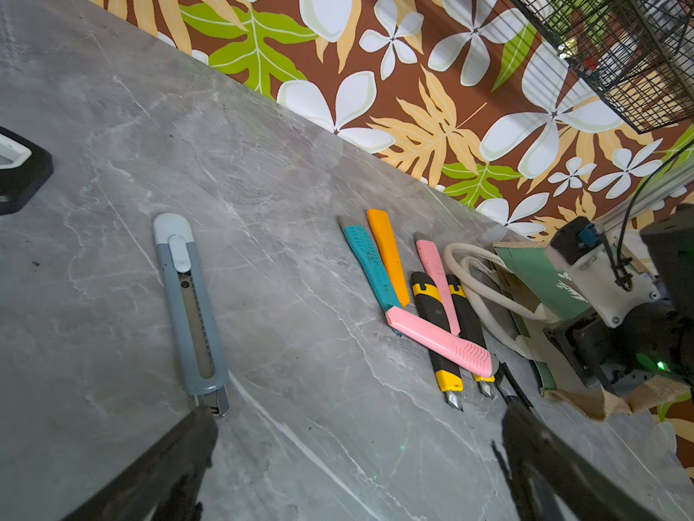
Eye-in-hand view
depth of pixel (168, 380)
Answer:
Approx. 203 millimeters
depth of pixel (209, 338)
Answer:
Approx. 222 millimeters
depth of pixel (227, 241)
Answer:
Approx. 286 millimeters
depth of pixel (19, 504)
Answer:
Approx. 147 millimeters
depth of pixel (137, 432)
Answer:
Approx. 182 millimeters
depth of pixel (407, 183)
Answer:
Approx. 562 millimeters
